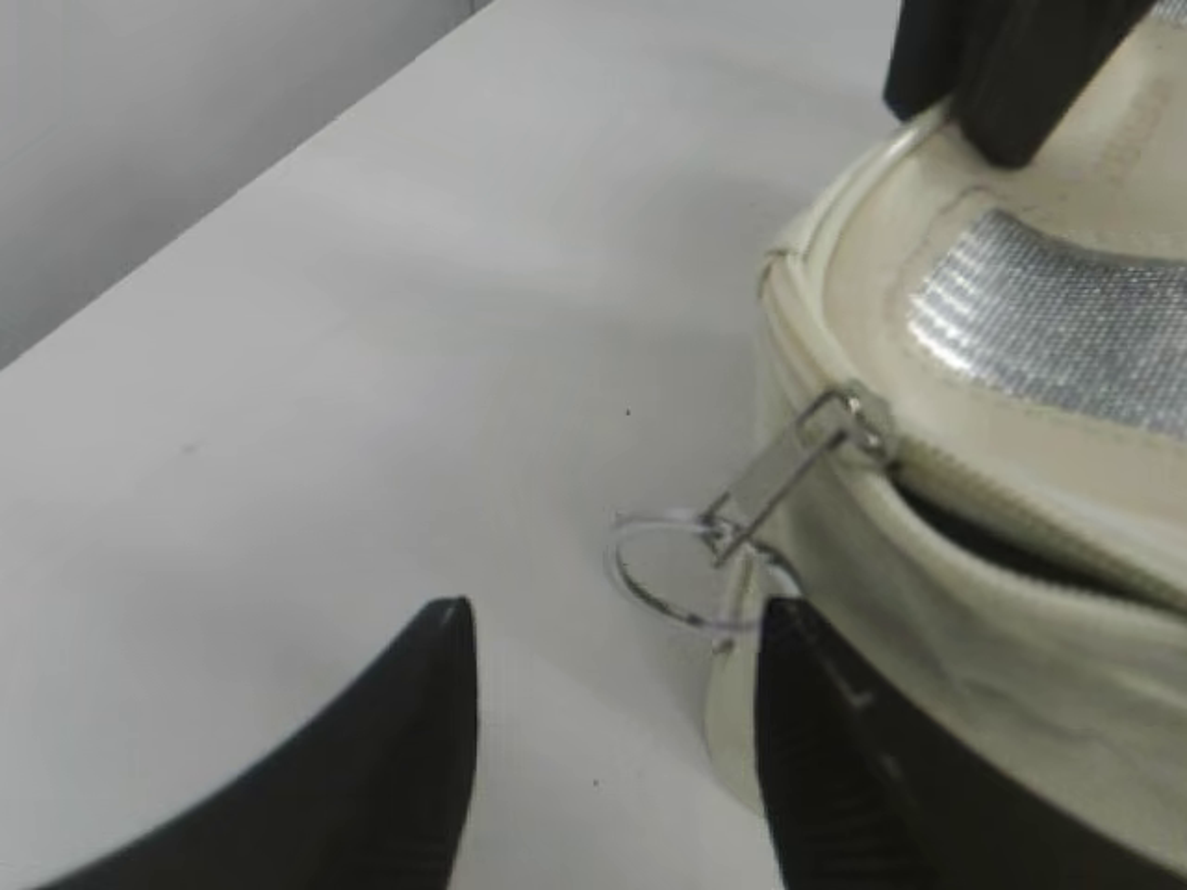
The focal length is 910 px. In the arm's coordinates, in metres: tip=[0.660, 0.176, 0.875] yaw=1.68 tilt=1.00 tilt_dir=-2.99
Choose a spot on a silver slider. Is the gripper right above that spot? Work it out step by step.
Silver slider: at (791, 479)
Going straight down, the gripper lands at: (637, 856)
Error right in the image ≈ 0.025 m
Error up in the image ≈ 0.027 m
Image right, in the arm's axes = (cos(yaw), sin(yaw)) = (cos(1.68), sin(1.68)) = (-0.109, 0.994)
Image up, in the arm's axes = (-sin(yaw), cos(yaw)) = (-0.994, -0.109)
Move = error right × image right + error up × image up = 0.025 × (-0.109, 0.994) + 0.027 × (-0.994, -0.109) = (-0.030, 0.022) m
Target = tip + move = (0.660, 0.176) + (-0.030, 0.022) = (0.630, 0.198) m
Distance to move = √((-0.030)² + 0.022²) = 0.037 m
Lined up (within 0.02 m)? 0.037 ≥ 0.02, so no
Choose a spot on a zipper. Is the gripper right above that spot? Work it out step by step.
Zipper: at (855, 427)
Going straight down, the gripper lands at: (637, 856)
Error right in the image ≈ 0.031 m
Error up in the image ≈ 0.024 m
Image right, in the arm's axes = (cos(yaw), sin(yaw)) = (cos(1.68), sin(1.68)) = (-0.109, 0.994)
Image up, in the arm's axes = (-sin(yaw), cos(yaw)) = (-0.994, -0.109)
Move = error right × image right + error up × image up = 0.031 × (-0.109, 0.994) + 0.024 × (-0.994, -0.109) = (-0.027, 0.028) m
Target = tip + move = (0.660, 0.176) + (-0.027, 0.028) = (0.633, 0.204) m
Distance to move = √((-0.027)² + 0.028²) = 0.039 m
Lined up (within 0.02 m)? 0.039 ≥ 0.02, so no
